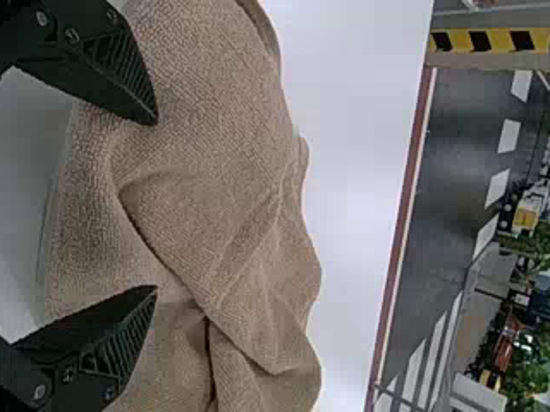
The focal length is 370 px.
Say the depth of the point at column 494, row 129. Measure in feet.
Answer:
Roughly 16.8 ft from the viewpoint.
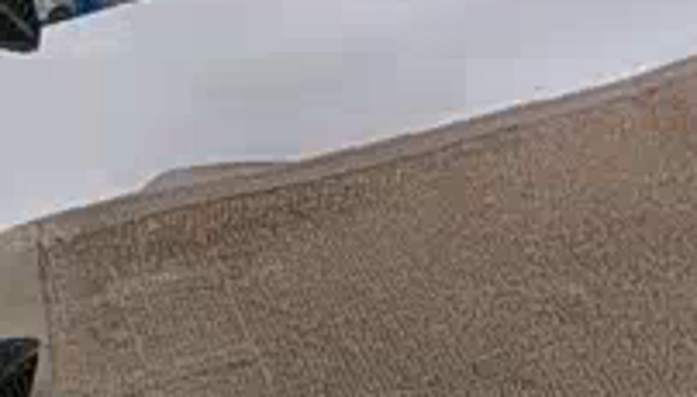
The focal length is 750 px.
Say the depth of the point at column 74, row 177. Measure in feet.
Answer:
Roughly 0.9 ft from the viewpoint.
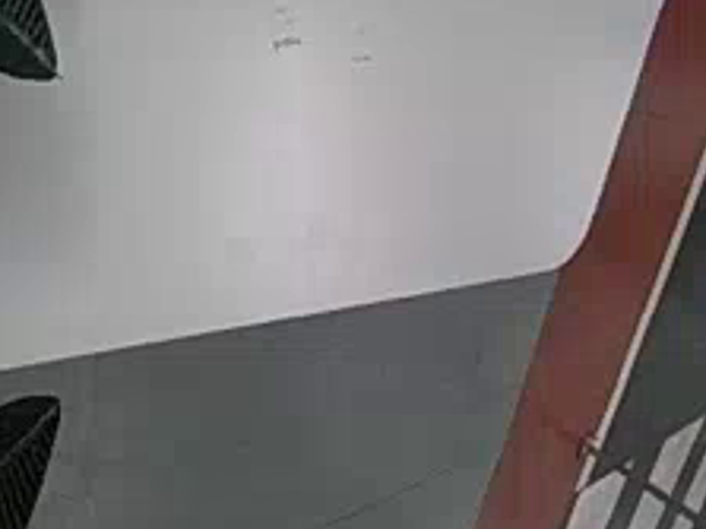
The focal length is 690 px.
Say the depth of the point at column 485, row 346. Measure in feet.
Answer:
Roughly 7.2 ft from the viewpoint.
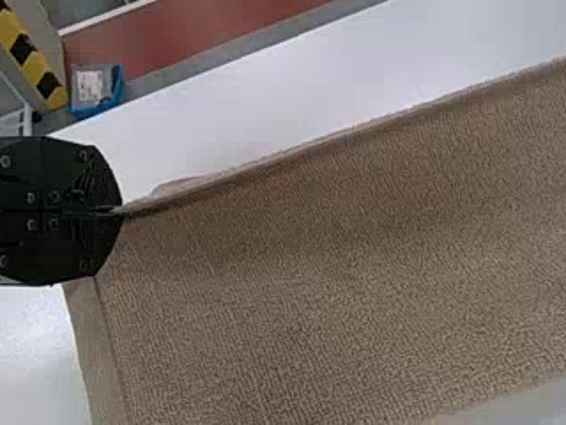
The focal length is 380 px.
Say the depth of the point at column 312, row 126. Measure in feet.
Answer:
Roughly 0.9 ft from the viewpoint.
